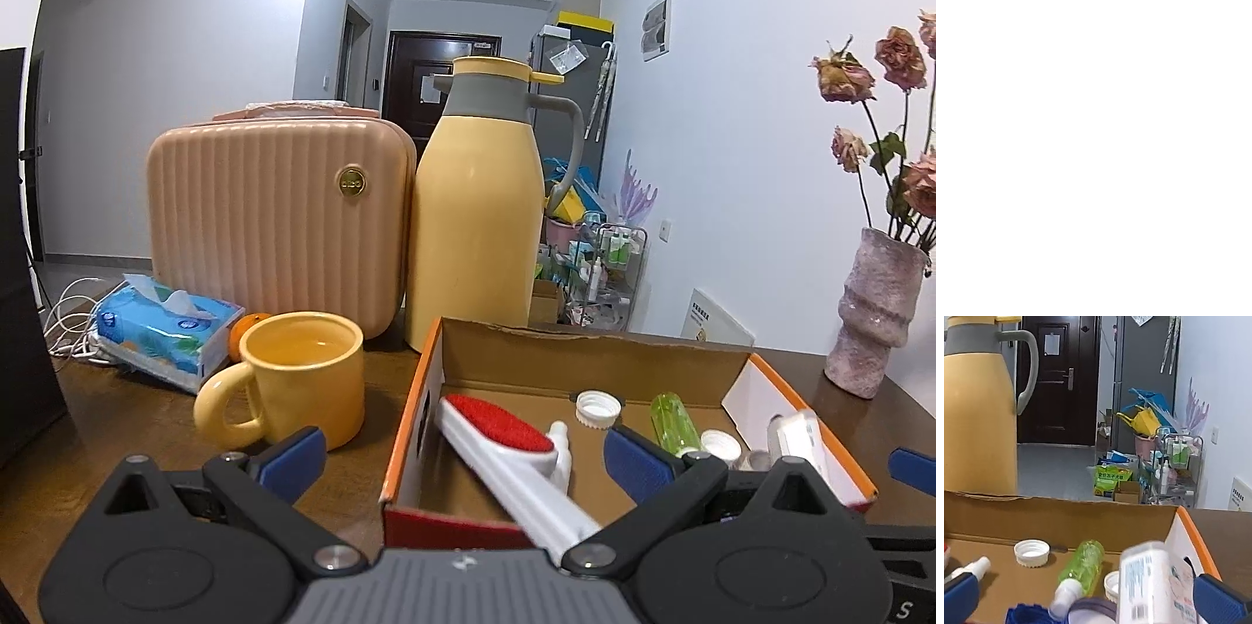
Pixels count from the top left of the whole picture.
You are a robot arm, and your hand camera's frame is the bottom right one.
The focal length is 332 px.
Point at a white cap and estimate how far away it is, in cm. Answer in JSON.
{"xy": [1032, 553], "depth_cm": 37.5}
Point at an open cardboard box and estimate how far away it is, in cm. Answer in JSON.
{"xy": [1193, 533], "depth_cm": 31.5}
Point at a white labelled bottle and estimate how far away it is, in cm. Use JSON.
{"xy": [1153, 586], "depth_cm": 21.1}
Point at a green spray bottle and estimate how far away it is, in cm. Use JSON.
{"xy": [1082, 569], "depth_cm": 31.8}
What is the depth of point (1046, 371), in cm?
443.8
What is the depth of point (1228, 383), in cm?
153.0
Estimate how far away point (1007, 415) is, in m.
0.457
